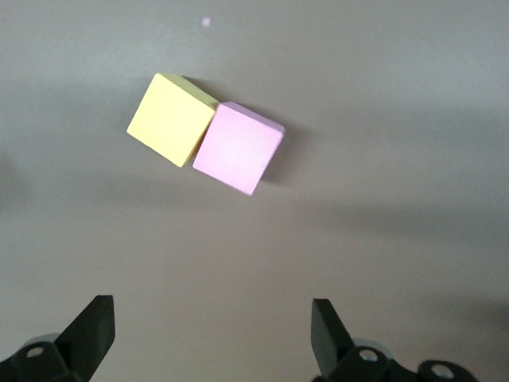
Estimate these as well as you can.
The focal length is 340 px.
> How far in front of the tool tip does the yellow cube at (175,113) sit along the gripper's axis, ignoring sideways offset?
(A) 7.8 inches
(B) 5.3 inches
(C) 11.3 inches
B
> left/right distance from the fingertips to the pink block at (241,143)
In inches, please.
0.6 inches to the right
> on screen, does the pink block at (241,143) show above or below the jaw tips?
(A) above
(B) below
A
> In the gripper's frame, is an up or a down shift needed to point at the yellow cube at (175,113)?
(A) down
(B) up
B
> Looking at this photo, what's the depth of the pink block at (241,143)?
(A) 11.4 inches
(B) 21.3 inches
A
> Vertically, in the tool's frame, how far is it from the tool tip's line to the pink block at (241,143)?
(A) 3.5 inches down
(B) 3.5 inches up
B
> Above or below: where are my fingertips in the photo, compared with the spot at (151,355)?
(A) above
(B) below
A
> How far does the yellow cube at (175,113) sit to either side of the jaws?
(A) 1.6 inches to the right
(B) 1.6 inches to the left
B
